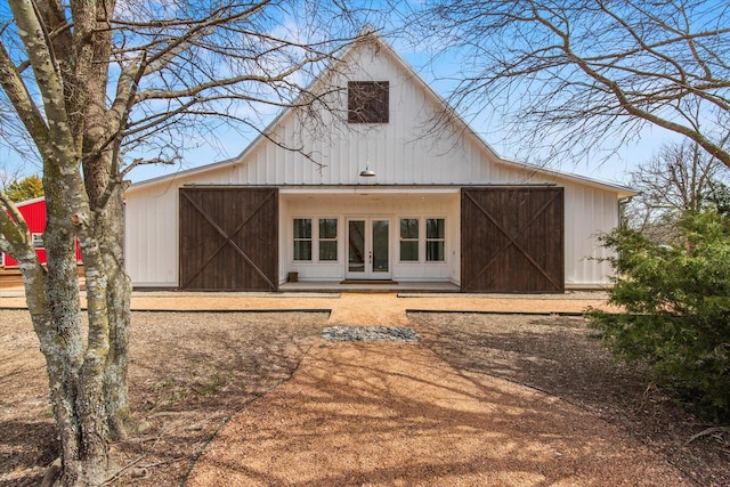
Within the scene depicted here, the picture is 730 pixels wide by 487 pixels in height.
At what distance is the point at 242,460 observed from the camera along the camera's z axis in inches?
103

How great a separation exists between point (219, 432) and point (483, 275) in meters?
8.88

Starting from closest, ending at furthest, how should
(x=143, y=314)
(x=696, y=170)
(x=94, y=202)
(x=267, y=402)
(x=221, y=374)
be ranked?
(x=94, y=202)
(x=267, y=402)
(x=221, y=374)
(x=143, y=314)
(x=696, y=170)

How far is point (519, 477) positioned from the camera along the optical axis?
2439 millimetres

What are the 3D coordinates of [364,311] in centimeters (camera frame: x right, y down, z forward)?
(-1, 142, 791)

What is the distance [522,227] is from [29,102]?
34.6 ft

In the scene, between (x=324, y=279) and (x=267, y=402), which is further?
(x=324, y=279)

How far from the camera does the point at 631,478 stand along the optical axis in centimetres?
245

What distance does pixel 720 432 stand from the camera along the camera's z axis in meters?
3.02

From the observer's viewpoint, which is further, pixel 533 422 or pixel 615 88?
pixel 615 88

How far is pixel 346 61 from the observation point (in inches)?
155

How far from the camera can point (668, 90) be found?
433 cm

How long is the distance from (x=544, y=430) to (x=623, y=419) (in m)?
0.83

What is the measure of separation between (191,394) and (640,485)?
3.78 m

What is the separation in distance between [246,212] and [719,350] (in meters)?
10.0

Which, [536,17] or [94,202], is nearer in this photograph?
[94,202]

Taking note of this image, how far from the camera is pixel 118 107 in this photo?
3.05 meters

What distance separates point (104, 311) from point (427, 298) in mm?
7956

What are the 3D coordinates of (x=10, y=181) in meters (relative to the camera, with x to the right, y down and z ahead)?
(-4.53, -0.79, 4.88)

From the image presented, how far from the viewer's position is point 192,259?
1071 cm

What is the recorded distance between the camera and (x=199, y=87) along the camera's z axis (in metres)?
3.27

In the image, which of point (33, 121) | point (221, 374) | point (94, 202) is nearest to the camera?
point (33, 121)

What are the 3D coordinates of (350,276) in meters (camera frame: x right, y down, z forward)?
(-0.47, 1.09, 12.53)
